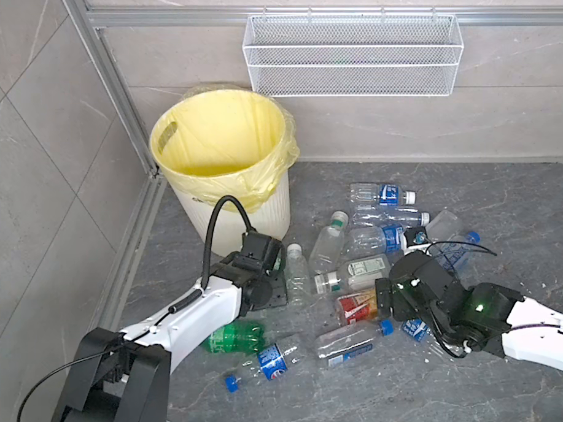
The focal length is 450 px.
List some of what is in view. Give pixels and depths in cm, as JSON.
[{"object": "Pepsi bottle blue cap", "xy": [272, 361], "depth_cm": 82.7}, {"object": "white wire mesh basket", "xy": [277, 51], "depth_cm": 98.5}]
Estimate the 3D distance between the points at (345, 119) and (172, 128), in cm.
43.0
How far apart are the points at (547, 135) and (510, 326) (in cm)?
83.0
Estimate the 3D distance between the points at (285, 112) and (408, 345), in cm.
53.3
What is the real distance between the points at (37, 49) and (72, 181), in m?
0.26
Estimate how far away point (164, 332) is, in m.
0.49
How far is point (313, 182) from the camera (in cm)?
119.1
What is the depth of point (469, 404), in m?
0.83
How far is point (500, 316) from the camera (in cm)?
54.4
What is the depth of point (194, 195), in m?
0.83
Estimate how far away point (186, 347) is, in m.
0.53
